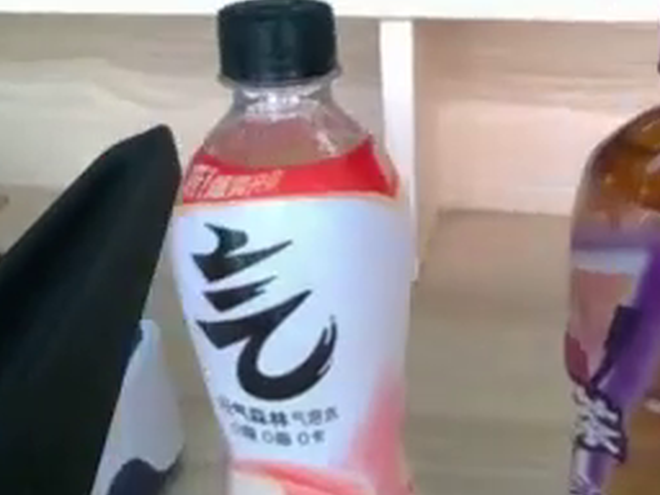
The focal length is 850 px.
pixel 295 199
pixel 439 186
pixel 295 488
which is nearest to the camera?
pixel 295 199

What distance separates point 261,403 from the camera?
22.9 cm

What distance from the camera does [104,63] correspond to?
62.8cm

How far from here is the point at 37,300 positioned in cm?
9.3

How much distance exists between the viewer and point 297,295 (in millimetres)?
210

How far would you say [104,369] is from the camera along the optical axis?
0.321ft

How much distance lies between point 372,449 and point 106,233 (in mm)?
161

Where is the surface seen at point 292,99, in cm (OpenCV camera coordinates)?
(-0.8, -3.7, 21.1)

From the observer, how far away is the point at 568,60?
0.51m

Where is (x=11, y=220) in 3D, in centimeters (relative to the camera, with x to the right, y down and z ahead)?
(-22.2, -2.1, 63.9)

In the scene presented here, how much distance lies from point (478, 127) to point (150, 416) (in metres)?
0.30

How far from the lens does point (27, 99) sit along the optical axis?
26.04 inches

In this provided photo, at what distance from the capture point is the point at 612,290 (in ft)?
0.56

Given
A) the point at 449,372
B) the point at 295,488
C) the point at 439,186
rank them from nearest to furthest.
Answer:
the point at 295,488, the point at 449,372, the point at 439,186

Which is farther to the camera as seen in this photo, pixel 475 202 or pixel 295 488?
pixel 475 202

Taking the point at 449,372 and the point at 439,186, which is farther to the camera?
the point at 439,186

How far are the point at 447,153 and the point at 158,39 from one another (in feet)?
0.72

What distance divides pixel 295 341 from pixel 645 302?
8.9 centimetres

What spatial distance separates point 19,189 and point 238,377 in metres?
0.51

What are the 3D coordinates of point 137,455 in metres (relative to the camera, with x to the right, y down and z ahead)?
(-0.071, 0.078, 0.342)

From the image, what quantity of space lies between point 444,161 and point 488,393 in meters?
0.20

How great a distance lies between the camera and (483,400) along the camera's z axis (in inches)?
16.00
